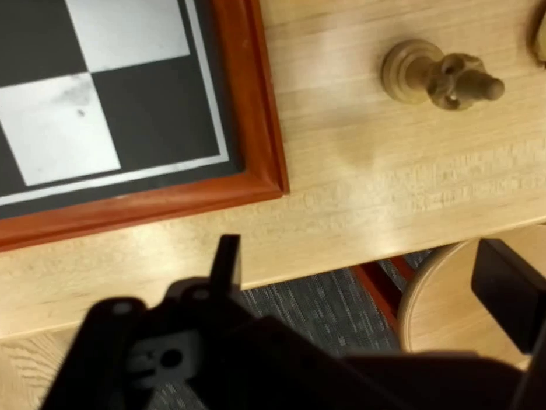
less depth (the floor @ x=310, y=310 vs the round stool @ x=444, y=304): the round stool
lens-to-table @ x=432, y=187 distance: 0.217 m
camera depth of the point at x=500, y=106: 0.204 m
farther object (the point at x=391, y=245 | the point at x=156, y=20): the point at x=391, y=245
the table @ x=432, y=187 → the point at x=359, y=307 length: 1.209 m
